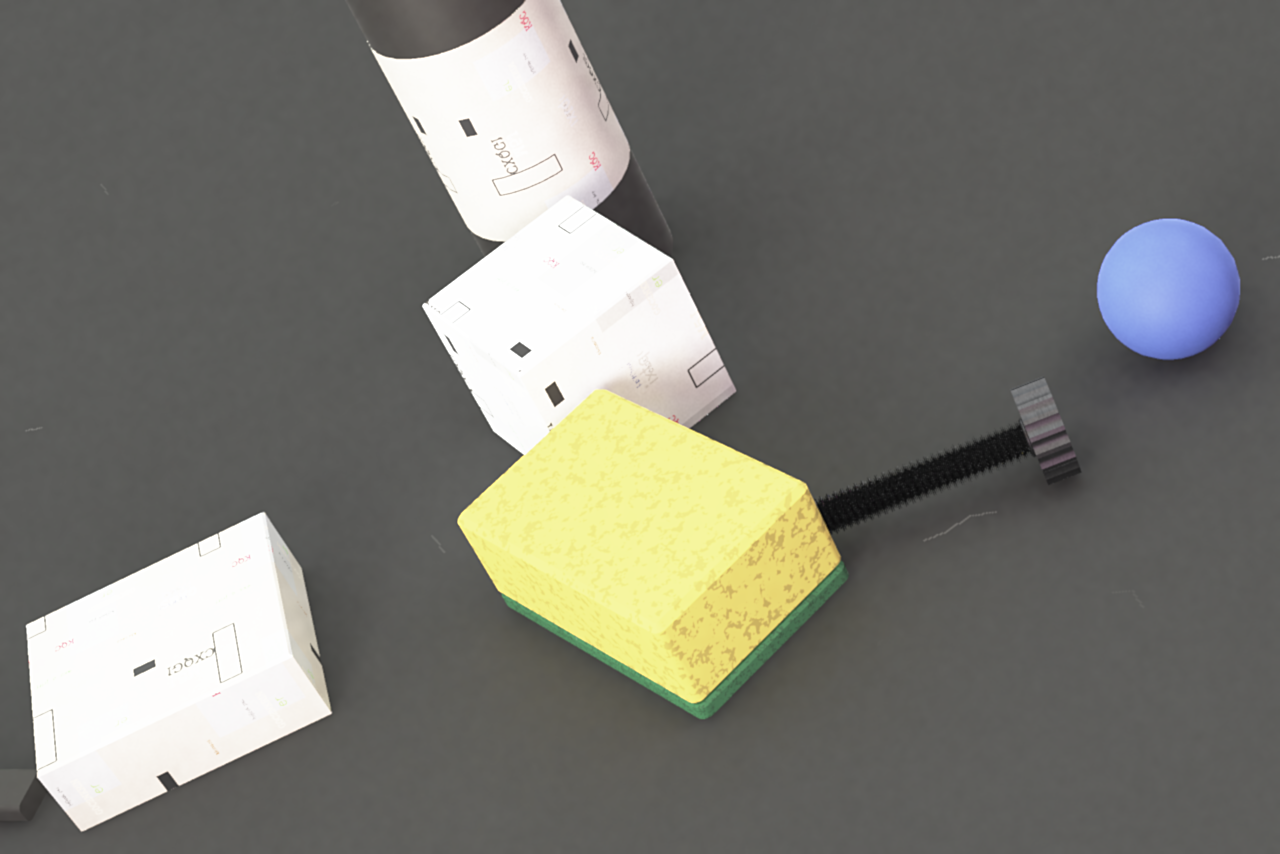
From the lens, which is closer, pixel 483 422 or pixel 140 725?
pixel 140 725

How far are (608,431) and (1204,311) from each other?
17.3 centimetres

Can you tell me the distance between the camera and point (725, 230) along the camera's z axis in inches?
35.06

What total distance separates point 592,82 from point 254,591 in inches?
7.70

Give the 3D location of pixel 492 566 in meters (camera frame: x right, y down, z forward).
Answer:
(-0.043, 0.041, 0.775)

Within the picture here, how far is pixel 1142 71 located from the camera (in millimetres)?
867

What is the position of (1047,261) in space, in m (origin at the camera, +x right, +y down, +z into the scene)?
(0.125, -0.051, 0.815)

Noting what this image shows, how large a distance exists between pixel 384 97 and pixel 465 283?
23.9cm

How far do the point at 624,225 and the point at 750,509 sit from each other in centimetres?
17.2

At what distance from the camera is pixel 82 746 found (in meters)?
0.777

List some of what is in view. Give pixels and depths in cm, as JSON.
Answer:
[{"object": "box", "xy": [173, 672], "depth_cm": 78.6}]

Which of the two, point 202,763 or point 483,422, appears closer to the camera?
point 202,763

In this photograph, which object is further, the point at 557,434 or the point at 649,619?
the point at 557,434

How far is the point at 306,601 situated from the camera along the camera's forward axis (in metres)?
0.827

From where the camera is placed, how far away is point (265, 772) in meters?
0.781

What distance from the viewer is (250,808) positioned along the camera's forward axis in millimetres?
772

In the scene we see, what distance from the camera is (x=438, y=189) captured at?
0.977 metres

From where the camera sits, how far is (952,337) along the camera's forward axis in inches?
31.74
